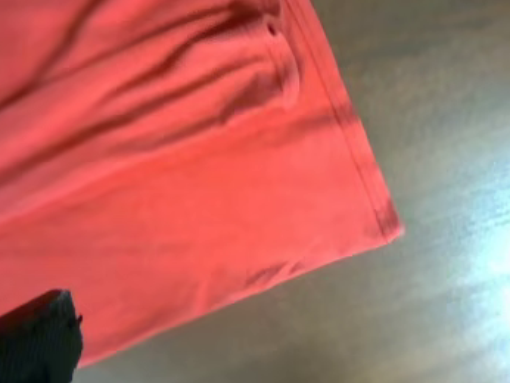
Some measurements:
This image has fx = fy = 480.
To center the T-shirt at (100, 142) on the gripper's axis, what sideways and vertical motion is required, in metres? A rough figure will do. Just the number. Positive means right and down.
-0.15, 0.07
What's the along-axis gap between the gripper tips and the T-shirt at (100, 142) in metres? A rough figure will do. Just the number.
0.25
